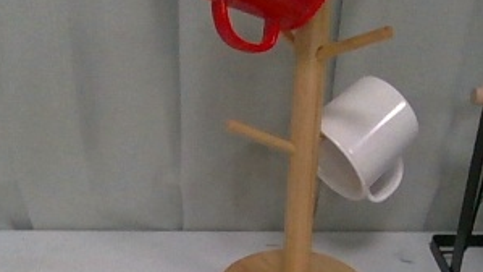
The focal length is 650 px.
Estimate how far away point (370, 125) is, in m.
0.453
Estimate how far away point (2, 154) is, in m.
0.553
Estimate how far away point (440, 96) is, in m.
0.529
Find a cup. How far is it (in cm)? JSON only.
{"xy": [367, 127], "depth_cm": 45.2}
